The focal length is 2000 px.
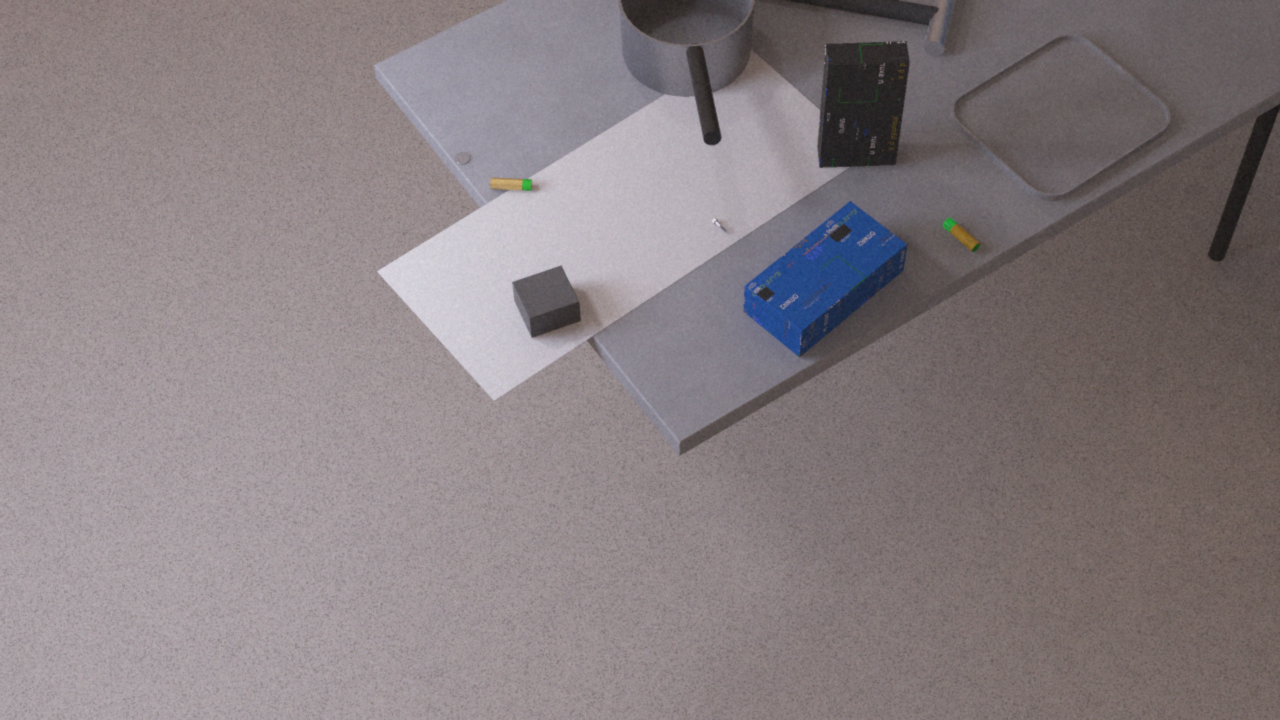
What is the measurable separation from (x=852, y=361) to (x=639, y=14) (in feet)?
2.896

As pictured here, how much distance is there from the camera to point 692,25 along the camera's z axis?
2.588m

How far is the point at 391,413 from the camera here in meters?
3.229

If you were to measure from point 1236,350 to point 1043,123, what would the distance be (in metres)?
0.953

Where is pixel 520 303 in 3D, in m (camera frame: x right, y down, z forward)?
(-0.138, -0.065, 2.314)

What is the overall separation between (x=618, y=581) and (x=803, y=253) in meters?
0.893

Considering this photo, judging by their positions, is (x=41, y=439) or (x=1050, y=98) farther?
(x=41, y=439)

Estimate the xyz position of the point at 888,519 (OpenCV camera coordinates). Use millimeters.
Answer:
(385, 247, 3103)

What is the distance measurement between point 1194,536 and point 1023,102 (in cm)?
90.2

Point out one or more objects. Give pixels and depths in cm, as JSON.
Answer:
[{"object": "battery", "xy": [961, 234], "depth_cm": 238.0}]

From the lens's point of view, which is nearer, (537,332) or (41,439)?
(537,332)

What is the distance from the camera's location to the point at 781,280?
90.48 inches

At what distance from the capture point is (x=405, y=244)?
3.421 metres

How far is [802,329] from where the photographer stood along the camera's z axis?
2.259 metres

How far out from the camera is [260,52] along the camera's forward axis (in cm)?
367.5

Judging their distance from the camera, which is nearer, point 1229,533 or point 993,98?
point 993,98

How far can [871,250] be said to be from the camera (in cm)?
232.0

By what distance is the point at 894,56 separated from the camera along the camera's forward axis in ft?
7.576
